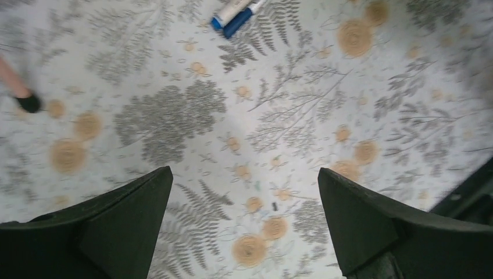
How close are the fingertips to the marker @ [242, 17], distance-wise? 21.0cm.
